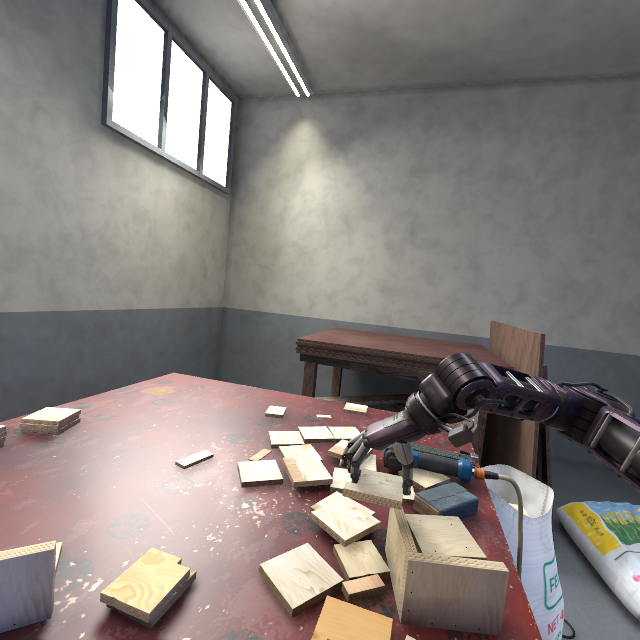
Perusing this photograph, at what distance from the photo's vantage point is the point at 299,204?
3291 millimetres

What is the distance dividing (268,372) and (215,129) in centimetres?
223.4

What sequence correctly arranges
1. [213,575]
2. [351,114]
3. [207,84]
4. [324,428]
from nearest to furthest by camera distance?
1. [213,575]
2. [324,428]
3. [207,84]
4. [351,114]

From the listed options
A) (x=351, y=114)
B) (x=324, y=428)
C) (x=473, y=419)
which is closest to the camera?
(x=324, y=428)

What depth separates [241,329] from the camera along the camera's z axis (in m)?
3.512

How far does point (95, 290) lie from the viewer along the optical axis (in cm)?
215.3

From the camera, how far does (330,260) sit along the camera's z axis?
323.7 cm

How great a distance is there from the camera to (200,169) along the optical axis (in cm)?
291.9

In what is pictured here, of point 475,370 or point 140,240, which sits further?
point 140,240

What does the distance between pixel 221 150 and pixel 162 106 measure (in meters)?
0.794

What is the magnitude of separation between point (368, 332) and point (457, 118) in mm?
1883

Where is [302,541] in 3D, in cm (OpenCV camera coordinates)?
(-2.9, 37.0, 59.6)

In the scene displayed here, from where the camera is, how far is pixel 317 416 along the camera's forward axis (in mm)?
1195

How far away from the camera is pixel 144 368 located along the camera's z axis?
8.593ft

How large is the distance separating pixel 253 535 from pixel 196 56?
3.291 meters

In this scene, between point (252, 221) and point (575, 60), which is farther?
point (252, 221)

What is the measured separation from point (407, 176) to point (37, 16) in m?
2.478

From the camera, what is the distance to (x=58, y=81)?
1811mm

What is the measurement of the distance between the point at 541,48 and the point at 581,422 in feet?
9.518

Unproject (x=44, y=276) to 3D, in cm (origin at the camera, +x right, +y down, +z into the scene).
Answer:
(-143.2, -22.6, 185.4)

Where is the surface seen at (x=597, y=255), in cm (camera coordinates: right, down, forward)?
(208.4, -48.4, 267.9)

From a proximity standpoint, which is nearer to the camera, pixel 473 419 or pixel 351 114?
pixel 473 419

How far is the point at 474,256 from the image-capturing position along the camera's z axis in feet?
9.546
